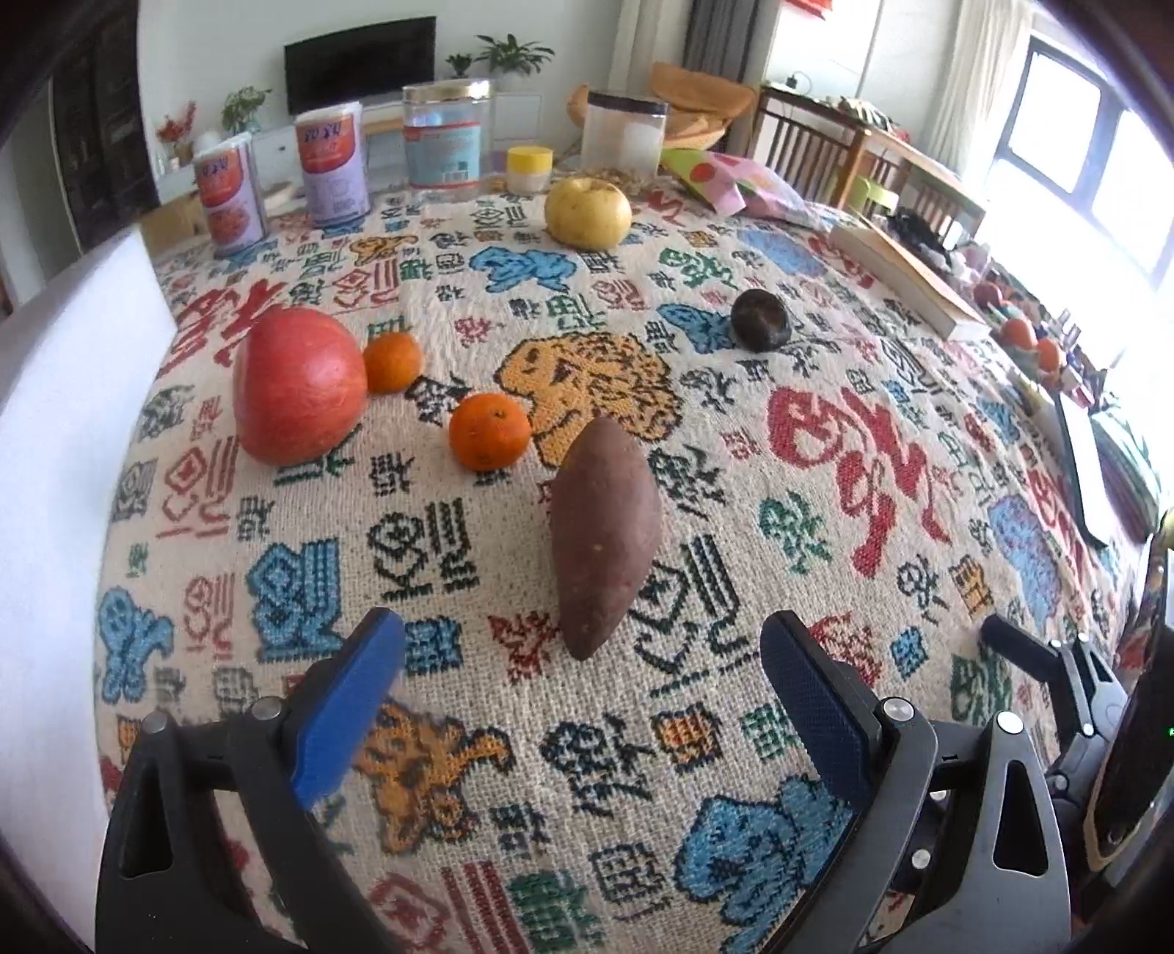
What's the depth to the brown sweet potato? (in centimeters) Round it.
14 centimeters

what length is the brown sweet potato
(in centimeters) Round it.
8 centimeters

How wide must the gripper open to fit around the brown sweet potato? (in centimeters) Round it.
4 centimeters

The dark round fruit is how far from the camera? (in centimeters) Round it.
25 centimeters

Compute the depth of the big red apple @ (298, 384) in camera coordinates. (in centimeters) Round it.
14 centimeters

Between the big red apple @ (298, 384) and the yellow apple @ (587, 211), what's the distance? (in centimeters) Round it.
24 centimeters

